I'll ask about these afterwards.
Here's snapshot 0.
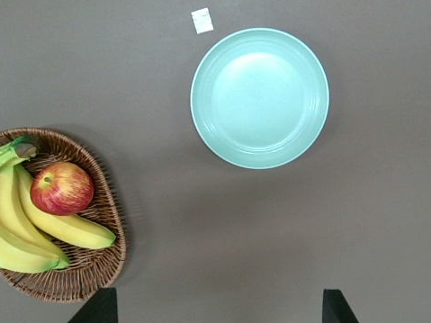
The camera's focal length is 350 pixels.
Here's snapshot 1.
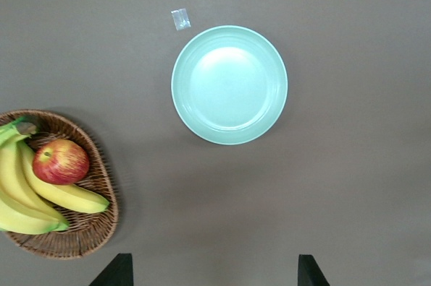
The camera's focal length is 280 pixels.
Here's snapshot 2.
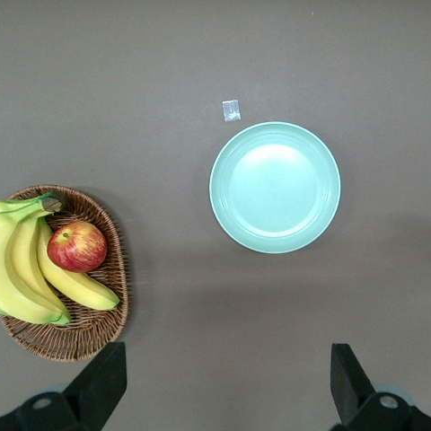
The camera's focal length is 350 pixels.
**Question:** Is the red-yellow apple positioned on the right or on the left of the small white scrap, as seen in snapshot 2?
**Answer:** left

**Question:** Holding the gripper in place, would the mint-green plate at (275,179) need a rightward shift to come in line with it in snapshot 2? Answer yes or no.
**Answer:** No.

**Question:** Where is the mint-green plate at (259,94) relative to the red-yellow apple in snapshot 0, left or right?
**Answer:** right

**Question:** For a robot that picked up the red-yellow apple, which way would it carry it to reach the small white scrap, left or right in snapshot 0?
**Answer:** right

